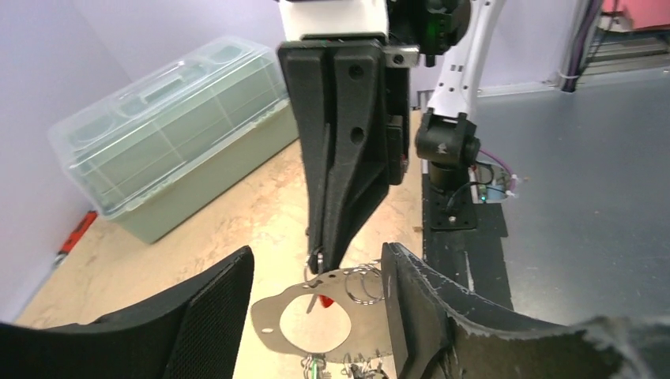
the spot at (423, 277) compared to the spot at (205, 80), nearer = The spot at (423, 277).
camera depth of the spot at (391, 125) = 20.7 cm.
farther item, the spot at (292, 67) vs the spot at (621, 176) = The spot at (621, 176).
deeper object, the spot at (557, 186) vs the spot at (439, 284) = The spot at (557, 186).
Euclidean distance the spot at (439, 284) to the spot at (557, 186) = 54.8 cm.
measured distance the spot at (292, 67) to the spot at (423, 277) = 12.9 cm.
